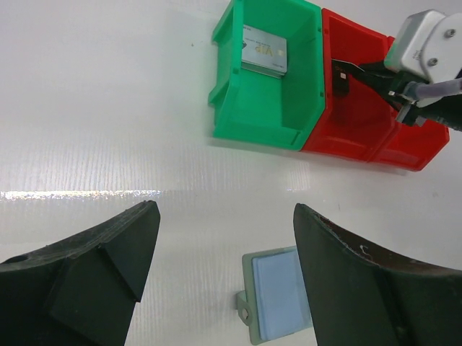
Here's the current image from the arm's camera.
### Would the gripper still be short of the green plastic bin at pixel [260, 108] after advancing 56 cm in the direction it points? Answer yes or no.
No.

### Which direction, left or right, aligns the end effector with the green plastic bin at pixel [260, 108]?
Right.

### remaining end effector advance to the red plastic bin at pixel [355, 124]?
25.3 cm.

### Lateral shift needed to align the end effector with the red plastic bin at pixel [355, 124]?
18.7 cm to the right.

